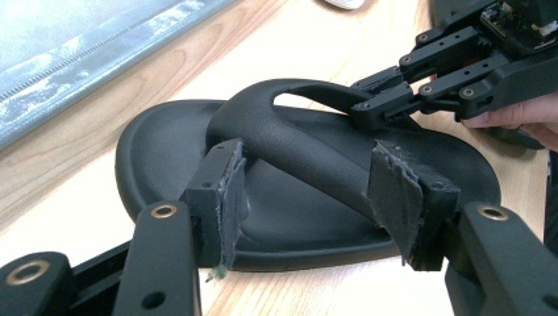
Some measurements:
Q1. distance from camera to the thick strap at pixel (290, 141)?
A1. approximately 15.3cm

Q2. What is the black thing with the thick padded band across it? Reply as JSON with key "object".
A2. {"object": "sandal"}

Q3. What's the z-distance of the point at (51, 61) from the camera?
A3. approximately 19.4cm

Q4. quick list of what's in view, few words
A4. black sandal, gripper jaws, second gripper, part of a hand, grey zippered item, wood surface

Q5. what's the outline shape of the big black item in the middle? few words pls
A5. long rounded oval

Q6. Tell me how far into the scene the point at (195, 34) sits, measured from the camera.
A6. approximately 24.7cm

